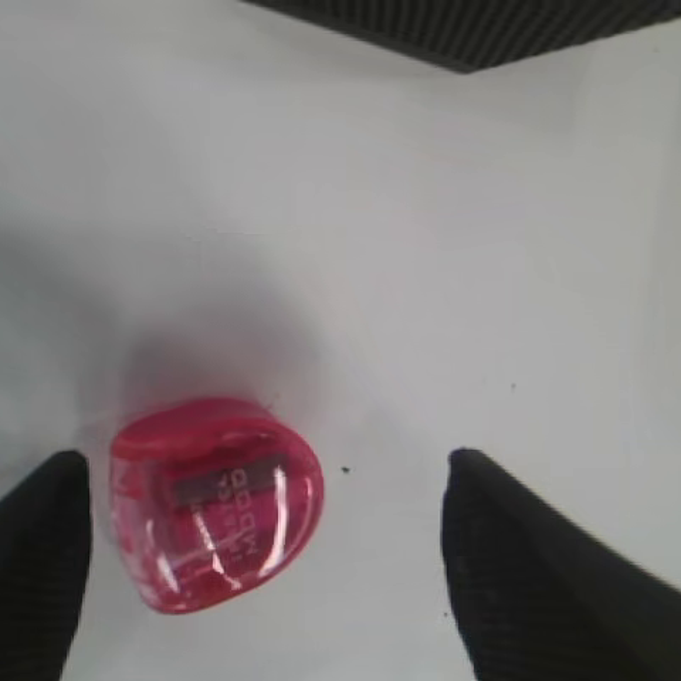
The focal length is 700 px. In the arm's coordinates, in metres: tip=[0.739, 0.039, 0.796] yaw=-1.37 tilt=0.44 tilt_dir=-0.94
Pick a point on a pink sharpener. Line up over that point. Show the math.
Pink sharpener: at (216, 502)
Where the gripper would land: (241, 472)
Gap right in the image ≈ -0.005 m
Gap up in the image ≈ -0.005 m
Image right, in the arm's axes = (cos(yaw), sin(yaw)) = (cos(-1.37), sin(-1.37)) = (0.199, -0.980)
Image up, in the arm's axes = (-sin(yaw), cos(yaw)) = (0.980, 0.199)
Move = gap right · image right + gap up · image up = -0.005 · (0.199, -0.980) + (-0.005) · (0.980, 0.199) = (-0.006, 0.004) m
Goal = tip + move = (0.739, 0.039) + (-0.006, 0.004) = (0.733, 0.043) m
Distance to move = √((-0.006)² + 0.004²) = 0.007 m
Lined up before moving (within 0.02 m)? 0.007 < 0.02, so yes
